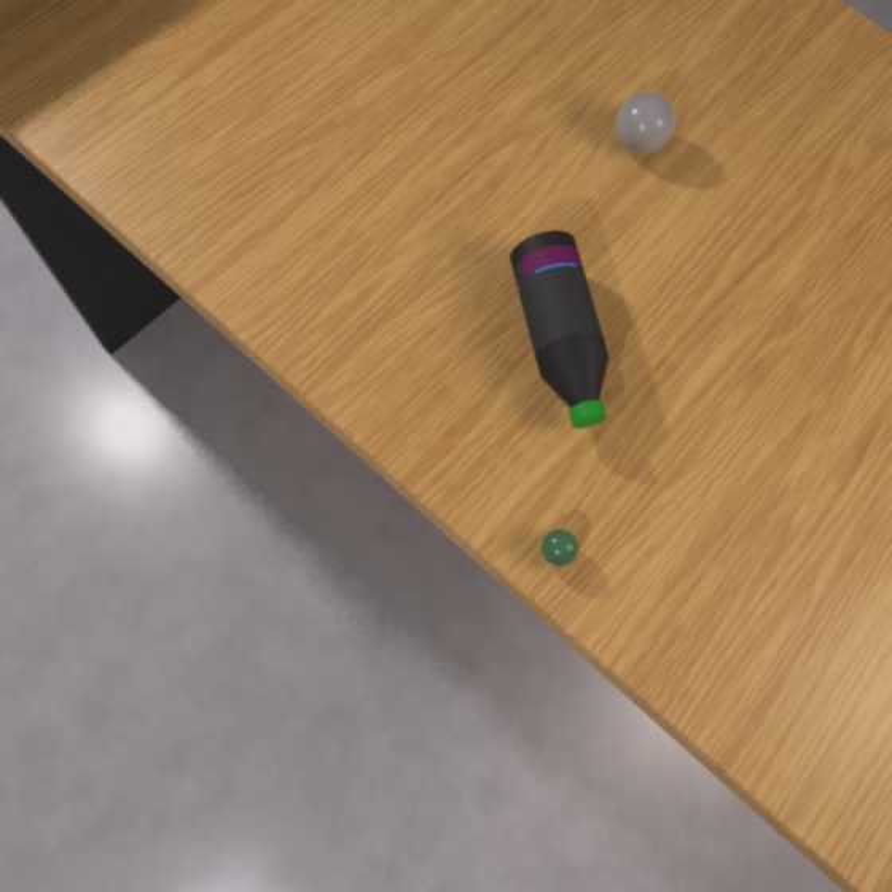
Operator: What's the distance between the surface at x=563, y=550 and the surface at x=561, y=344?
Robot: 16.9 cm
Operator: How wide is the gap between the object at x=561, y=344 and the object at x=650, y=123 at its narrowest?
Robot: 13.8 cm
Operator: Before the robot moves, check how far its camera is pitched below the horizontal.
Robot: 70°
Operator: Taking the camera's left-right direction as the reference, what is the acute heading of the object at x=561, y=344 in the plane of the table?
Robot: 78°
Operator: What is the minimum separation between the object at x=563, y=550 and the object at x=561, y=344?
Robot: 8.8 cm
